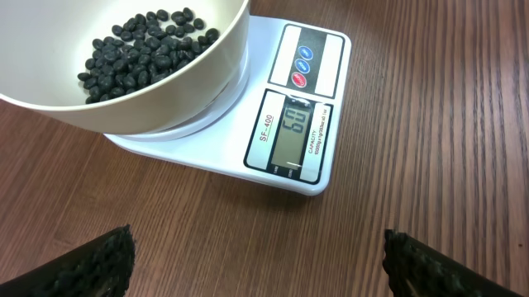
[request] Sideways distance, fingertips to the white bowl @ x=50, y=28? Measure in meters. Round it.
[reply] 0.16 meters to the left or so.
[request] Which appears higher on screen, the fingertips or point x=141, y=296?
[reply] The fingertips are higher in the photo.
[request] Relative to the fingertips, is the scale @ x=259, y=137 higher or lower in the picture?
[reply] The scale @ x=259, y=137 is higher in the picture.
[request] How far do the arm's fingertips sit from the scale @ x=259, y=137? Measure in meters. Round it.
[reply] It's 0.11 meters.
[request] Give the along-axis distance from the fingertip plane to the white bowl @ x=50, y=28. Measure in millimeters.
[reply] Roughly 144 millimeters.
